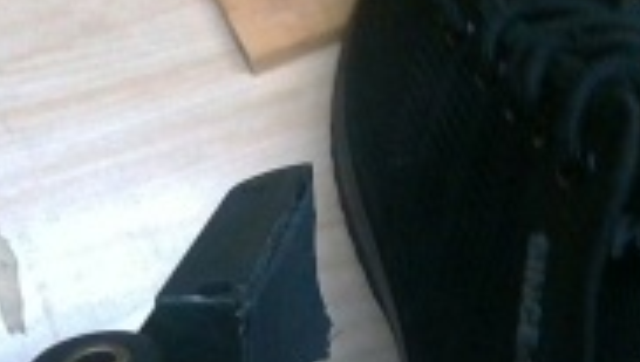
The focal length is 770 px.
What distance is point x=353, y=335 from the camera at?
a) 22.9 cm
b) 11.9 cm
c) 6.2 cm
a
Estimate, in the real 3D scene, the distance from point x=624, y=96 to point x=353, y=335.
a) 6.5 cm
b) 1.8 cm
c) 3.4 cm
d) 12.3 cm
d
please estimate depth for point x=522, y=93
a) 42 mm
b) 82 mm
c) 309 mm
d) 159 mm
d
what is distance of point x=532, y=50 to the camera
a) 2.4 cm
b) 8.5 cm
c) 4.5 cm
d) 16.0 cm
d
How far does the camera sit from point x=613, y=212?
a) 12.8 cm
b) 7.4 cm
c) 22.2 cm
a
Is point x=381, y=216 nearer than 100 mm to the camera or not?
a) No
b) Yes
a
